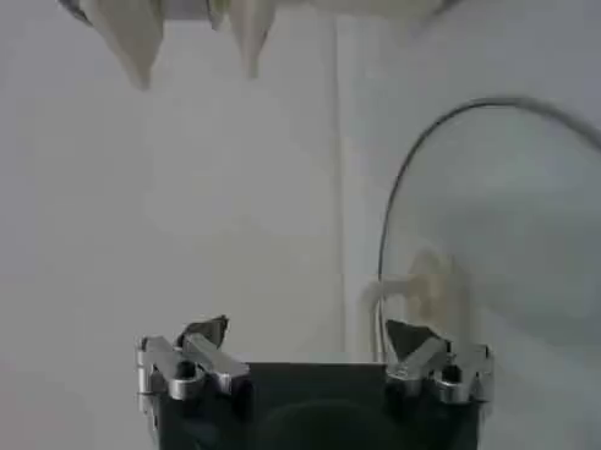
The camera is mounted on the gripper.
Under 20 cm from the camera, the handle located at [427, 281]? No
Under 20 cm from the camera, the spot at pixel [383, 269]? No
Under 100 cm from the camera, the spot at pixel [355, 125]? Yes
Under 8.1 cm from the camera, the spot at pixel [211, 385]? No
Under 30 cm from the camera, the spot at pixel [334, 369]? Yes
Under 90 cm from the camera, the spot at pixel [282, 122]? Yes
